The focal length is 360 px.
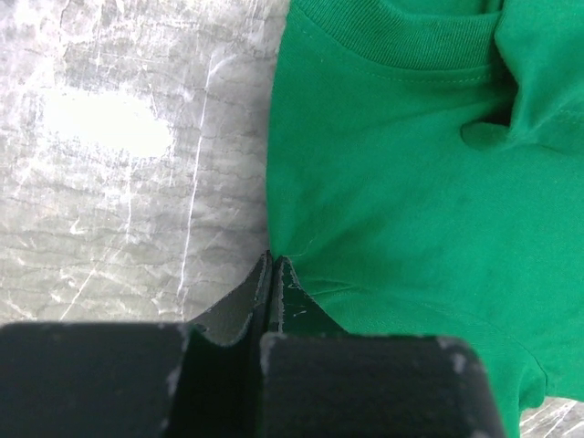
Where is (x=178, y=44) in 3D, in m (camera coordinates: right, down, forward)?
(-0.036, -0.057, 0.114)

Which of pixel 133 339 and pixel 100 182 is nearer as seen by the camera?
pixel 133 339

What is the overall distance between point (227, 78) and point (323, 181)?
0.167 ft

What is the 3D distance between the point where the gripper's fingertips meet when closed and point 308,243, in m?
0.02

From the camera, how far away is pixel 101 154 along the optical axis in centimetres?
12.5

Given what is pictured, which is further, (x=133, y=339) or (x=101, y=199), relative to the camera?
(x=101, y=199)

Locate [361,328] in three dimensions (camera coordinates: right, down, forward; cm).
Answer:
(3.5, 5.3, 17.6)

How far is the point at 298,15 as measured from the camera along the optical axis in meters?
0.11

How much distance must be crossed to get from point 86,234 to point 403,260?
134 mm

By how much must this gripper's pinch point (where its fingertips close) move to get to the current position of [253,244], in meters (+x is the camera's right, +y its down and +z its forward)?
(-0.010, -0.008, 0.002)

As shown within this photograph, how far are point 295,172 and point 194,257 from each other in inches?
2.19

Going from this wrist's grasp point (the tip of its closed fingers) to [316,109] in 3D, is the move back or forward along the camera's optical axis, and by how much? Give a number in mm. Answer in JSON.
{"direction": "back", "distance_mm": 23}

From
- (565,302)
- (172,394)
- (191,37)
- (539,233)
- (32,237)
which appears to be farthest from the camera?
(565,302)

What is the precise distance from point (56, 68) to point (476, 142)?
0.495 ft

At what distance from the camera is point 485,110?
0.14m

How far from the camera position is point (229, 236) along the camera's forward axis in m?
0.15

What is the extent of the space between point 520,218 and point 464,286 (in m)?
0.04

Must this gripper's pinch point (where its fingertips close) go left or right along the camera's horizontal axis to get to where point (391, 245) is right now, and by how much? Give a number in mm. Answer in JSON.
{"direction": "right", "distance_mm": 50}

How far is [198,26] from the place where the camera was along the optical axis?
0.11 metres

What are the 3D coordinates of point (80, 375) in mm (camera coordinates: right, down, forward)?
(-18, 14, 31)

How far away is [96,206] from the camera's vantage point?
133 millimetres

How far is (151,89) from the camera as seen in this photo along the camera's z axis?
0.12m

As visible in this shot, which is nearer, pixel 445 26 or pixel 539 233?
pixel 445 26

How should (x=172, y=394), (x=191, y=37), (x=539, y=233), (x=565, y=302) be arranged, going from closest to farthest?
(x=172, y=394), (x=191, y=37), (x=539, y=233), (x=565, y=302)

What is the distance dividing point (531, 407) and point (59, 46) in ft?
1.05

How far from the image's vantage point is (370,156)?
138 millimetres

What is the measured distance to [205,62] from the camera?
117 millimetres
